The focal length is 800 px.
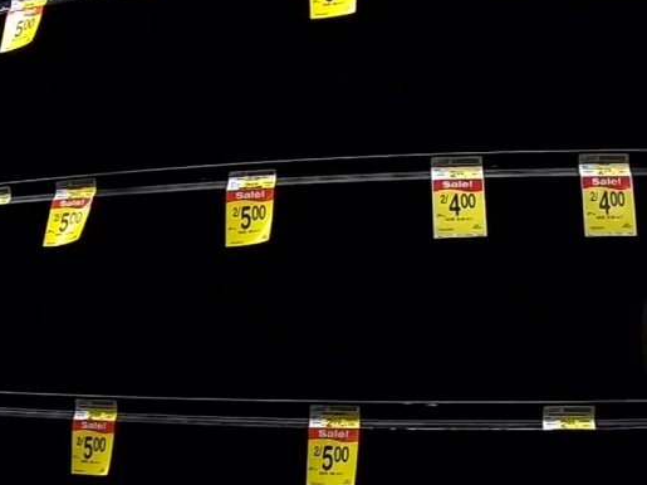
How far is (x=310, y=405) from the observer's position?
4.34 feet

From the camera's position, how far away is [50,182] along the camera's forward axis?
149 cm

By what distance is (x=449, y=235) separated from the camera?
1332 millimetres

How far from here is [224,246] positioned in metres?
1.80

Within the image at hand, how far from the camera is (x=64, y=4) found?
4.99ft

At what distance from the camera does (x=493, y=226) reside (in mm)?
1731

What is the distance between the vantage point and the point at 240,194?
54.1 inches

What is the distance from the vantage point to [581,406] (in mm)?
1294

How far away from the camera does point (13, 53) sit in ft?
5.90
